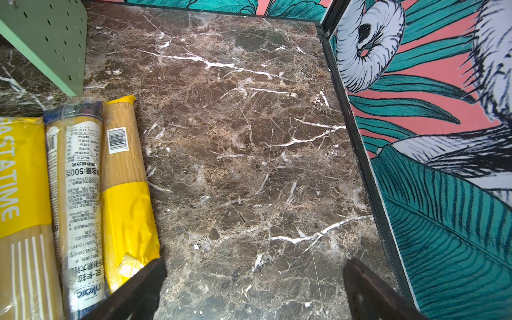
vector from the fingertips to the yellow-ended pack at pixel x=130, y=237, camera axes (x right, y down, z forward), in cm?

(-15.6, 3.5, 13.4)

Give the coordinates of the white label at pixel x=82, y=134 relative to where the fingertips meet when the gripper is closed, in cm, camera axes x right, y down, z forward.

(-22.7, -9.0, 14.5)

